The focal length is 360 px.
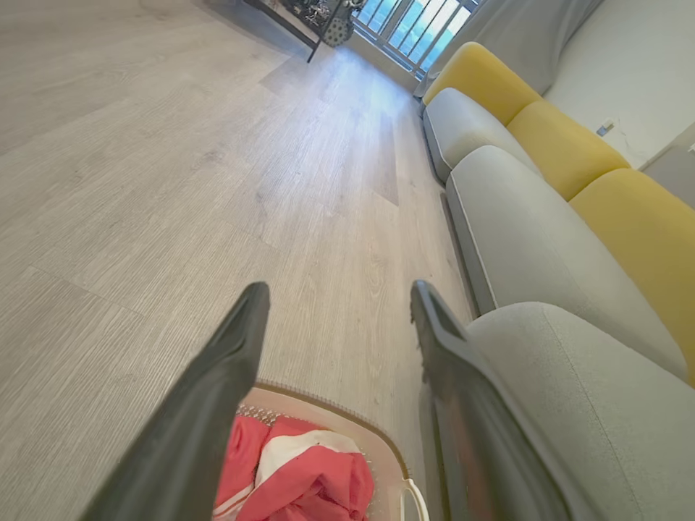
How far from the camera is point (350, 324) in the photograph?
0.828m

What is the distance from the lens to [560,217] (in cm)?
124.3

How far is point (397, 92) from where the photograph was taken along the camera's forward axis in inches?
118.67

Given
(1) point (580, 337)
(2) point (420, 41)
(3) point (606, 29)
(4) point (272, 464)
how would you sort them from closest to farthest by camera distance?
(4) point (272, 464), (1) point (580, 337), (3) point (606, 29), (2) point (420, 41)

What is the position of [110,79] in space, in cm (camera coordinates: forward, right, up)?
(92.4, -64.4, 49.1)

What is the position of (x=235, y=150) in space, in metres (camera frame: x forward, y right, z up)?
(1.036, -0.333, 0.326)

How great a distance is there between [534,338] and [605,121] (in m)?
2.411

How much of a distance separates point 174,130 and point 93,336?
2.085ft

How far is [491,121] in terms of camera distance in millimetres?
2156

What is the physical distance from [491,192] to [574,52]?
8.537ft

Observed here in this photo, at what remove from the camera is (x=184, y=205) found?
2.567 ft

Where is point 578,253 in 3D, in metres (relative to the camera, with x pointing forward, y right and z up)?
(1.020, 0.673, 0.020)

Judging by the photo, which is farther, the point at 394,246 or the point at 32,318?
the point at 394,246

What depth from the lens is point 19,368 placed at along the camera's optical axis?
441 mm

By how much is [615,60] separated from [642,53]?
0.218 metres

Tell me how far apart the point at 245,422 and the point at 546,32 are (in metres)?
3.790

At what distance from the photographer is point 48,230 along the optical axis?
1.890 feet

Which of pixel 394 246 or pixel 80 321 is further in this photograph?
pixel 394 246

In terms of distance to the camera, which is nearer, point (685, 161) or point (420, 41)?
point (685, 161)

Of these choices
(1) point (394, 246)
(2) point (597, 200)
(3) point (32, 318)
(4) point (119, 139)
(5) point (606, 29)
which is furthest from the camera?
(5) point (606, 29)

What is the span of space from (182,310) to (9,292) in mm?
236

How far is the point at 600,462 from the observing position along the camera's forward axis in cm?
43.8

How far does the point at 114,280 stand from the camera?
0.584 m
